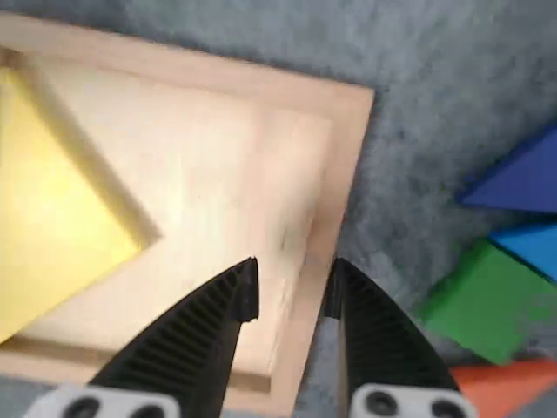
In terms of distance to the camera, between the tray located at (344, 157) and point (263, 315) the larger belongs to point (263, 315).
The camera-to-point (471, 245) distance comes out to 5.6 inches.
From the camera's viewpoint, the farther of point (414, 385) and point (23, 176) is point (23, 176).
